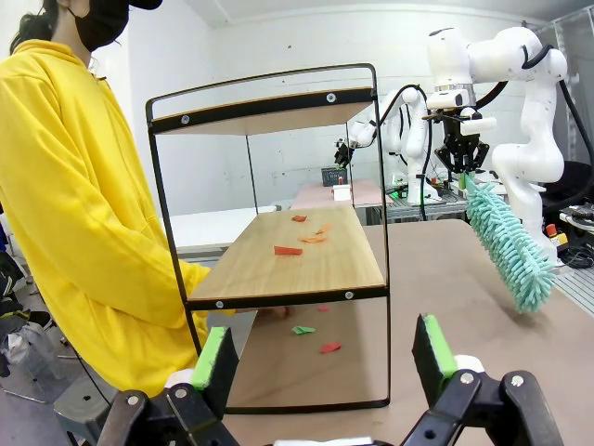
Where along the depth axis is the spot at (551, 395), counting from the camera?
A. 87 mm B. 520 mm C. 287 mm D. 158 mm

C

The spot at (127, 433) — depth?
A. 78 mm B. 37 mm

A

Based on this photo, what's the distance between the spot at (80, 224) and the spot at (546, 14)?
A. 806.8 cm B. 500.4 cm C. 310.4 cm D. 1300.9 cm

B

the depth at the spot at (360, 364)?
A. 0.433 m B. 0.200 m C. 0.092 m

A

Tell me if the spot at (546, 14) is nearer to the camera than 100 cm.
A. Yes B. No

B

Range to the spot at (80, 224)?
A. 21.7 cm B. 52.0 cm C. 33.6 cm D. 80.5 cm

C

